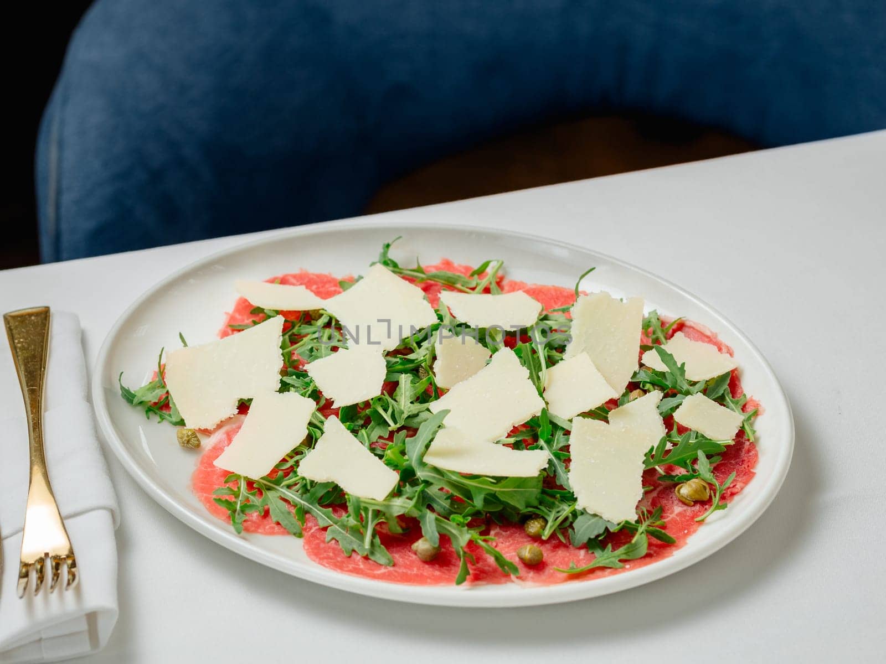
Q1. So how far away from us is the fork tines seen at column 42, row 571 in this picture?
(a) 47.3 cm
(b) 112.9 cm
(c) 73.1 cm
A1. a

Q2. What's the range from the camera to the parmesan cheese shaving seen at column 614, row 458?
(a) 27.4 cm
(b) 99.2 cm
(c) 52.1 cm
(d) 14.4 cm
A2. c

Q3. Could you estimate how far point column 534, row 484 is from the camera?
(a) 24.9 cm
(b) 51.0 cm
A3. b

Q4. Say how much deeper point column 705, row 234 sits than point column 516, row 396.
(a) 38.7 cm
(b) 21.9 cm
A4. b

